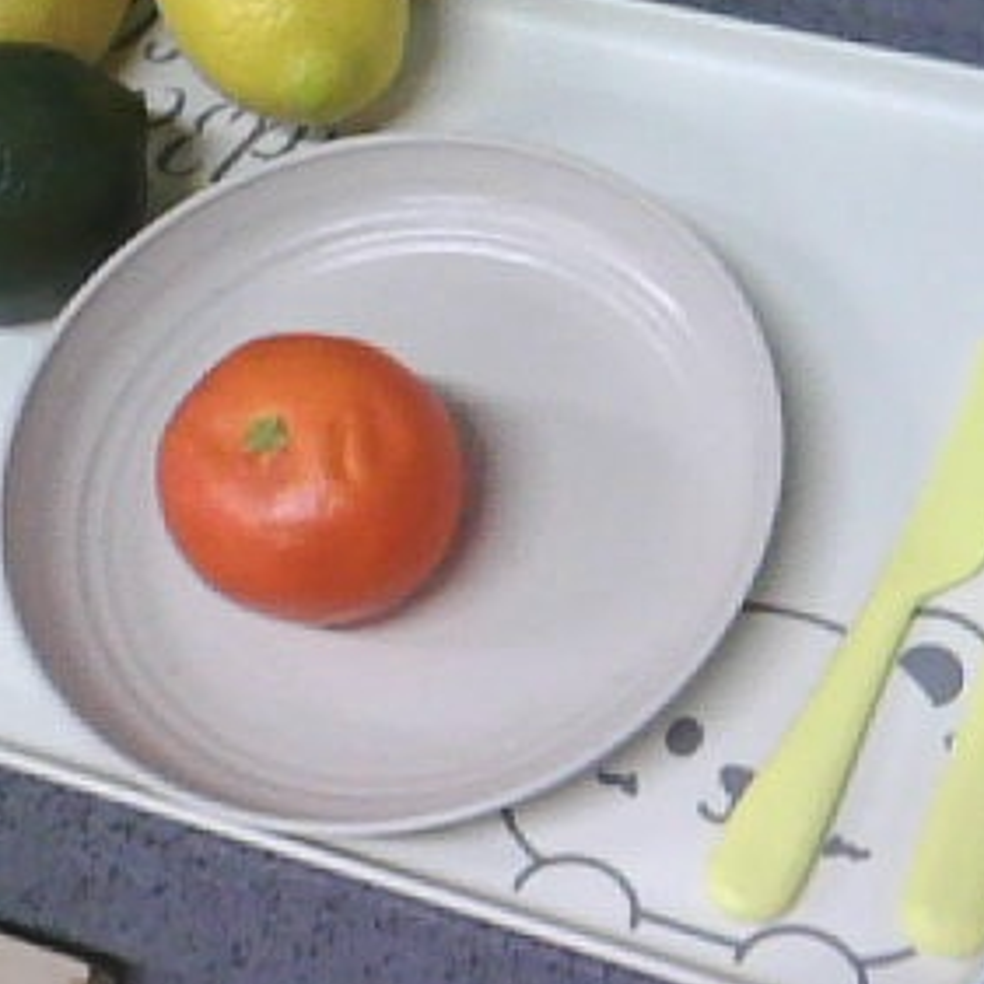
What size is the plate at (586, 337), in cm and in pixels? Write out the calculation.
Physical span: about 19.5 cm
Edge pixels: (5, 484), (779, 484)
Span in pixels = 779 - 5 = 774 px
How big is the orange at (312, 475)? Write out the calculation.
Physical span: about 7.1 cm
Edge pixels: (162, 438), (461, 513)
Span in pixels = sqrt((461 - 162)^2 + (513 - 438)^2) = 308 px
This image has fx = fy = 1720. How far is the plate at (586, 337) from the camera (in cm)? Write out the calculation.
Depth = focal length * physical span / span in pixels = 1720 * 19.5 / 774 = 43.3 cm
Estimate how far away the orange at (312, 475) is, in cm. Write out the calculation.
Depth = focal length * physical span / span in pixels = 1720 * 7.1 / 308 = 39.6 cm
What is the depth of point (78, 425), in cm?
45.2
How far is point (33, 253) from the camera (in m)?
0.45
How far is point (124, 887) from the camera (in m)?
0.42
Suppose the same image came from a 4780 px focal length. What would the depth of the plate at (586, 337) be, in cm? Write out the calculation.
Depth = focal length * physical span / span in pixels = 4780 * 19.5 / 774 = 120.4 cm
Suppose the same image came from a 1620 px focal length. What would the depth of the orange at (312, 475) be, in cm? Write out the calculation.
Depth = focal length * physical span / span in pixels = 1620 * 7.1 / 308 = 37.3 cm
